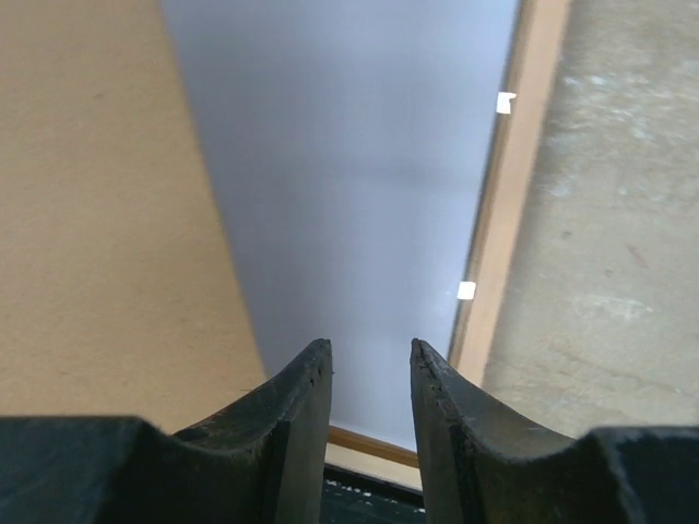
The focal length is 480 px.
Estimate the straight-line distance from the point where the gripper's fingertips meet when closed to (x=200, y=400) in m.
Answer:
0.07

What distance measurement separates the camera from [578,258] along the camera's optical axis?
0.24m

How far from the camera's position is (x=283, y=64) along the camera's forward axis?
0.854 ft

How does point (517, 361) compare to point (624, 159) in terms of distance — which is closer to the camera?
point (624, 159)

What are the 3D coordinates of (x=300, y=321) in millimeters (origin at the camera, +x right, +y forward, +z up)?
(-31, 305, -38)

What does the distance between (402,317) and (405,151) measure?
9.7 centimetres

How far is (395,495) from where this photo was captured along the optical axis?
0.33m

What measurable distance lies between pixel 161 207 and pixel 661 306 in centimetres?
24.1

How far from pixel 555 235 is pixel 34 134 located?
0.22 meters

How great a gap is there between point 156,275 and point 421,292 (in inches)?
6.28

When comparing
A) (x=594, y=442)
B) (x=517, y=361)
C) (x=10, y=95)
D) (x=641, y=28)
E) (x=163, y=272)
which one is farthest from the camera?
(x=517, y=361)

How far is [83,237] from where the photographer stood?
145 mm

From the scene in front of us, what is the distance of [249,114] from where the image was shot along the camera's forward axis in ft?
0.90

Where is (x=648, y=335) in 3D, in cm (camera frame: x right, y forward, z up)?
(16.0, 24.3, -4.0)

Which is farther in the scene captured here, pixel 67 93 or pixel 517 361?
pixel 517 361

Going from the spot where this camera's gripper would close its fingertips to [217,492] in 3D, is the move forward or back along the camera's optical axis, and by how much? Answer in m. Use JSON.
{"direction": "back", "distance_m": 0.100}

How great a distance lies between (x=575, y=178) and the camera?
232 millimetres

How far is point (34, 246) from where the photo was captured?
143 millimetres

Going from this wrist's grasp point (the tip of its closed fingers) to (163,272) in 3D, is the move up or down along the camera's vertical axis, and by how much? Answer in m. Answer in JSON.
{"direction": "up", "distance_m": 0.025}

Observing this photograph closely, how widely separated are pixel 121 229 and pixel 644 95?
0.23m

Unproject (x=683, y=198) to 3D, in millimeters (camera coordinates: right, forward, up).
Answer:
(162, 220, 31)

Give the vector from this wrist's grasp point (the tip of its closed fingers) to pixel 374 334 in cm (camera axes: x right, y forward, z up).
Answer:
(0.9, 14.5, -1.7)

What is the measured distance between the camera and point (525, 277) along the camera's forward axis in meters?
0.25

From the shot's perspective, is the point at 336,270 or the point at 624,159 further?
the point at 336,270

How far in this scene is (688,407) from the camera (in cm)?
24.8

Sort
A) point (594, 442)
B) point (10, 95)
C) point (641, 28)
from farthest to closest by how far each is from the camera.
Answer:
1. point (641, 28)
2. point (10, 95)
3. point (594, 442)

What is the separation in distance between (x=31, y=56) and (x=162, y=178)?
4.1cm
